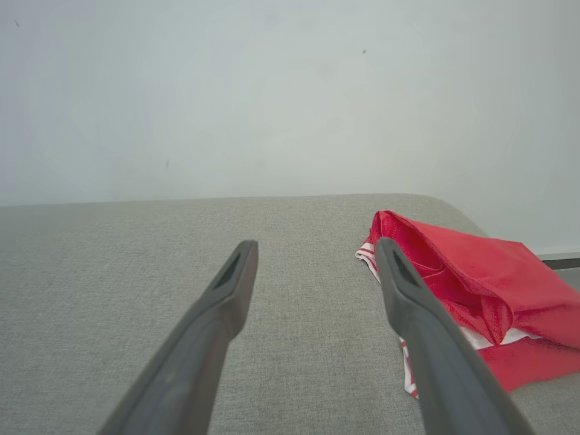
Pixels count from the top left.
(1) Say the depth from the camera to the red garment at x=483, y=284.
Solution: about 8.1 inches
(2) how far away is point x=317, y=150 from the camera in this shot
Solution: about 24.3 inches
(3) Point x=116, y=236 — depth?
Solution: about 14.3 inches
